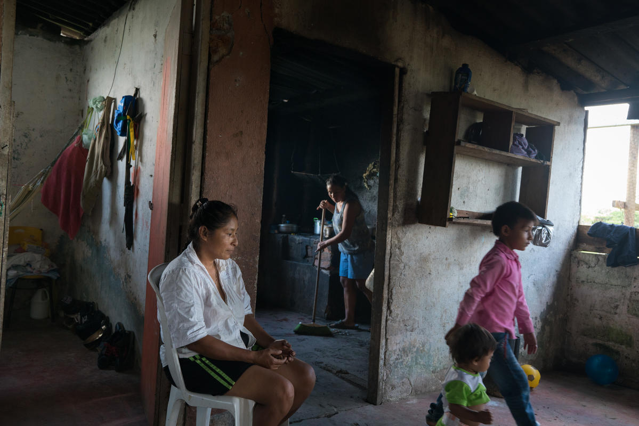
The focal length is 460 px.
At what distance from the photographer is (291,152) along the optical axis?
7.30 metres

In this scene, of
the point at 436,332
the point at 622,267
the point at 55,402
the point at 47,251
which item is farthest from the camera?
the point at 47,251

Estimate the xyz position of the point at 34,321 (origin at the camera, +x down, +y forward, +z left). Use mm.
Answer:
(1172, 4934, 3080)

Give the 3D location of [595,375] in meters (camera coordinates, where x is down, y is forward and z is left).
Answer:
(1.49, 4.19, -2.53)

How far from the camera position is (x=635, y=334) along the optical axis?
4184 millimetres

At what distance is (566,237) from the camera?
4.60 metres

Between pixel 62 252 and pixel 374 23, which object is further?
pixel 62 252

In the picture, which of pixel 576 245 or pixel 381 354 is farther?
pixel 576 245

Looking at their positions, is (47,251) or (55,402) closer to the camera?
(55,402)

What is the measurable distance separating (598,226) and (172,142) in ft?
13.3

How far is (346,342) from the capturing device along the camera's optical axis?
4.81m

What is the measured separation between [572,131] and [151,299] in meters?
4.25

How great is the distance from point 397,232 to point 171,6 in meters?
2.18

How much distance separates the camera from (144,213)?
337 centimetres

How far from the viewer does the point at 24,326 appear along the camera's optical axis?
15.7ft

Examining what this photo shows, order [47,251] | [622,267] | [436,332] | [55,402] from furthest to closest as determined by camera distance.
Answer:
1. [47,251]
2. [622,267]
3. [436,332]
4. [55,402]

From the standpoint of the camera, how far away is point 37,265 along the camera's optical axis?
4.86 meters

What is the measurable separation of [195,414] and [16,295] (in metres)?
3.76

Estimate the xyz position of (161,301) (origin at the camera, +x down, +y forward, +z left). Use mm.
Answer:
(375, 1931, 667)

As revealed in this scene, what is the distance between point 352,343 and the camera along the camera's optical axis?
4812mm

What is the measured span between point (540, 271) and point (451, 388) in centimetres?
277

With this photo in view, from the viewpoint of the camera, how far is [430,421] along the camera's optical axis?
2.62 meters

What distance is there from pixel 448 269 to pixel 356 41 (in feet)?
6.23
